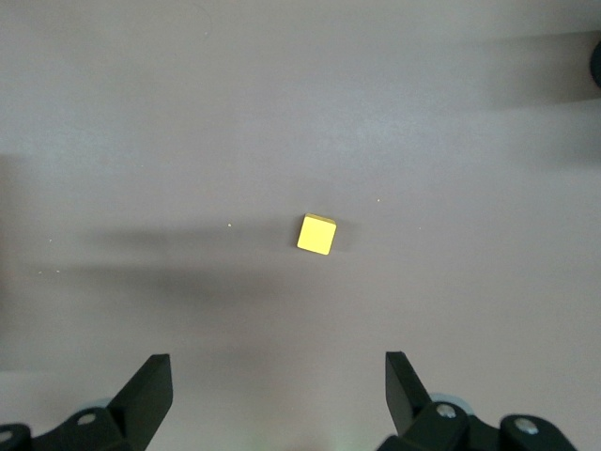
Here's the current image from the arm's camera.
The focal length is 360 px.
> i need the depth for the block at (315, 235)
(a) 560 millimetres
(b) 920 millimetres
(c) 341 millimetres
(a)
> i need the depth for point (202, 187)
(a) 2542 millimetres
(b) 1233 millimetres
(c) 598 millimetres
(c)
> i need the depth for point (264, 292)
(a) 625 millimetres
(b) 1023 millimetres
(a)
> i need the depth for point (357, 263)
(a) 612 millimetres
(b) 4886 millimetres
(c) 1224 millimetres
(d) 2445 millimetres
(a)
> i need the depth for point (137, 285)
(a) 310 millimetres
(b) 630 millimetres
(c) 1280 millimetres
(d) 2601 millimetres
(b)
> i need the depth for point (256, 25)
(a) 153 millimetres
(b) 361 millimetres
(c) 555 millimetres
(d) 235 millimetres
(c)
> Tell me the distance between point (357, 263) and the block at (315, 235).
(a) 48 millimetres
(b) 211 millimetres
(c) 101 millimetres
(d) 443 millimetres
(c)
